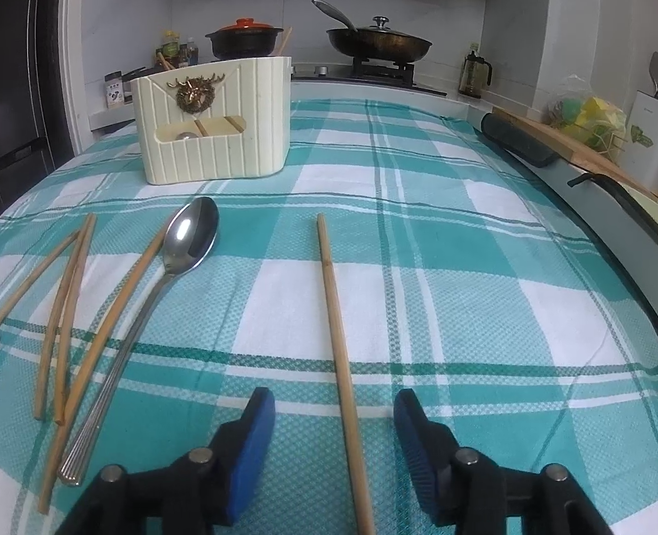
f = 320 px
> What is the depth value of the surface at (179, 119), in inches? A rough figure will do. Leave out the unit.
10
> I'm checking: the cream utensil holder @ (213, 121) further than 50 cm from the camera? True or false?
False.
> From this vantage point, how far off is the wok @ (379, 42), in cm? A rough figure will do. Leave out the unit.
72
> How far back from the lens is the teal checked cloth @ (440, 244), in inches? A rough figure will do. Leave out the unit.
9
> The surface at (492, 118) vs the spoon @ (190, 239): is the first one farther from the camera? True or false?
True.
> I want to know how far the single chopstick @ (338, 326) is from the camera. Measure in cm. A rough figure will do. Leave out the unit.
16
